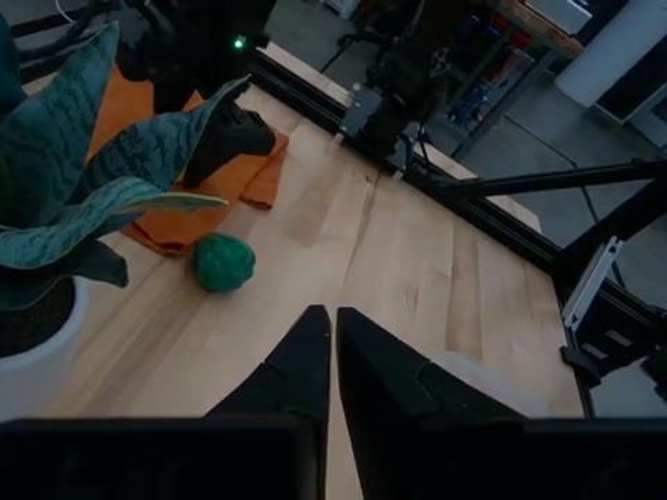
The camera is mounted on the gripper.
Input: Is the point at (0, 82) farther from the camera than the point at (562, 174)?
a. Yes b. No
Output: b.
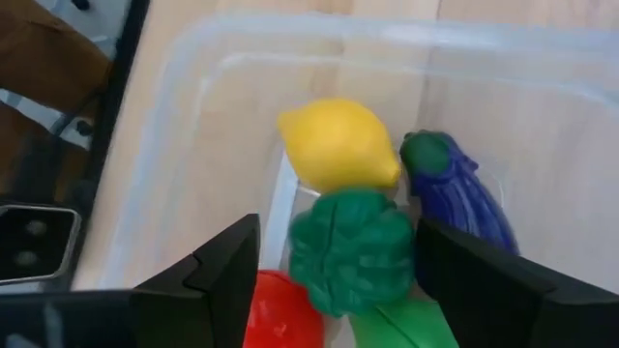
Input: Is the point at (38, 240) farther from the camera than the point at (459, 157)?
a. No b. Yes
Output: b.
